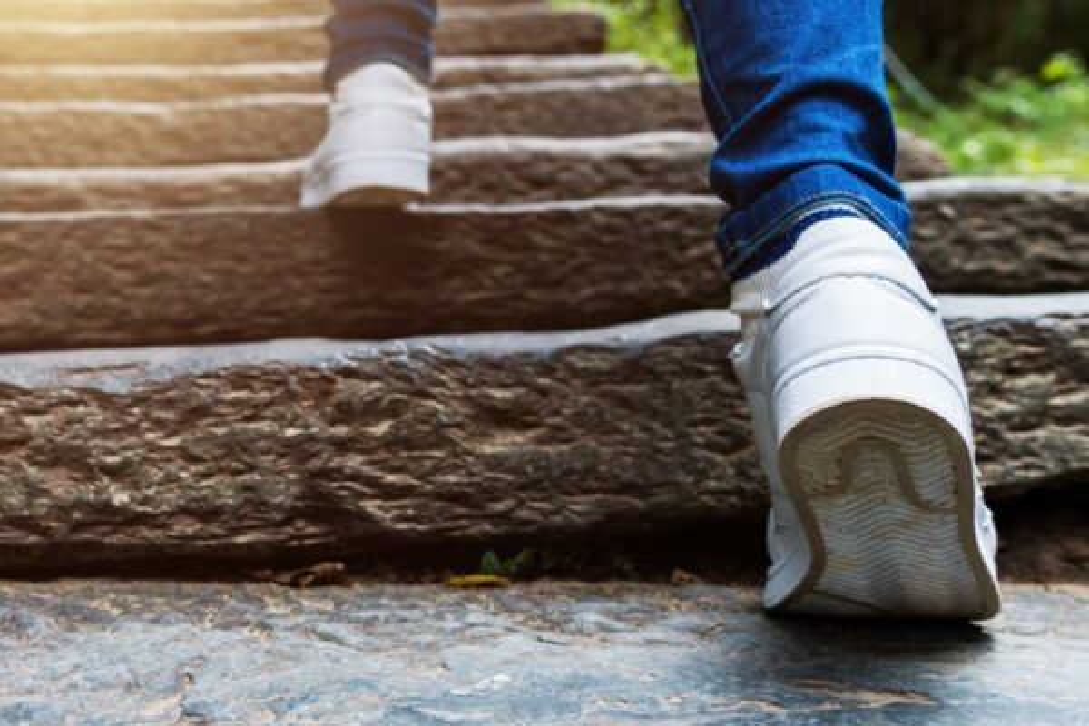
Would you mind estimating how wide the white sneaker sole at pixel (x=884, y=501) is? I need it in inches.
about 3.4 inches
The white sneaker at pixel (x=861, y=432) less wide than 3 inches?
no
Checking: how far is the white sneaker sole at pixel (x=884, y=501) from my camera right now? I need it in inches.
about 37.1 inches
